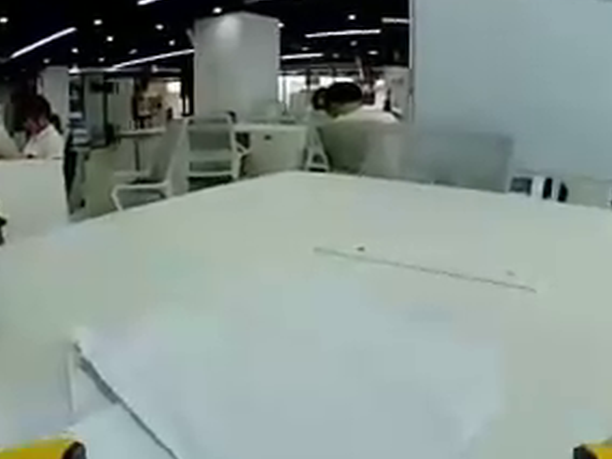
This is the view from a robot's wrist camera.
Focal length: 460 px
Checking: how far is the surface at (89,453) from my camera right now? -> About 212 mm from the camera.
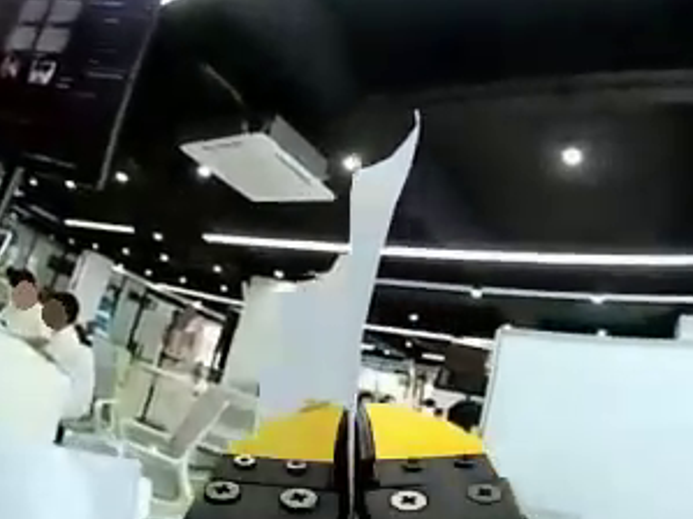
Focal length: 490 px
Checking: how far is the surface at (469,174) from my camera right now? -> About 3594 mm from the camera.
